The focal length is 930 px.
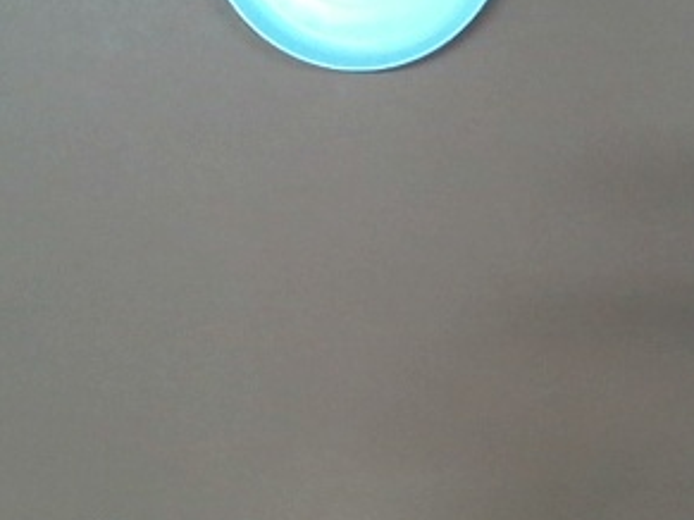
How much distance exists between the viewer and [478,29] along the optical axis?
56.6 cm

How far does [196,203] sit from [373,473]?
0.709ft

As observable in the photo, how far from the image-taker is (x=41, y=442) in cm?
66.0

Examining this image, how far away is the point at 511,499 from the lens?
62.9cm

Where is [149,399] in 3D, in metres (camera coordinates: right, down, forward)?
(-0.131, 0.093, 0.644)

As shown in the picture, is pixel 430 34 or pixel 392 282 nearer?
pixel 430 34

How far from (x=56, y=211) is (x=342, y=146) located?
19.1 cm

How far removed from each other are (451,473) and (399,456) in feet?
0.123

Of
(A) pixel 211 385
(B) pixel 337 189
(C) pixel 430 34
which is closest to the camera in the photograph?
(C) pixel 430 34

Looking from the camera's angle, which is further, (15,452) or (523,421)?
(15,452)

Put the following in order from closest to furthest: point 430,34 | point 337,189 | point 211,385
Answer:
point 430,34, point 337,189, point 211,385

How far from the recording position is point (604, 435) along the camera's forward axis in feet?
2.007

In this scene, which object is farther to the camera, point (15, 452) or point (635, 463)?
point (15, 452)

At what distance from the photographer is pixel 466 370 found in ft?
2.012

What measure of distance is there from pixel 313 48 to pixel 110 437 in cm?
29.7

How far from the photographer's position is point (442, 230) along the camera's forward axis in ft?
1.953

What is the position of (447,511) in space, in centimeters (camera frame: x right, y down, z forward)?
(6.9, 17.3, 63.6)

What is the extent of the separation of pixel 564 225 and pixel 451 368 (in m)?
0.121

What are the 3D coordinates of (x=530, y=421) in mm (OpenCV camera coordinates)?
(124, 108, 616)

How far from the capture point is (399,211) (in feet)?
1.955

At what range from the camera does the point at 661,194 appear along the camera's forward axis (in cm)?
57.3

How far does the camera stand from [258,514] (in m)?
0.653

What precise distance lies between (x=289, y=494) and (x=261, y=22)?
31.5 cm
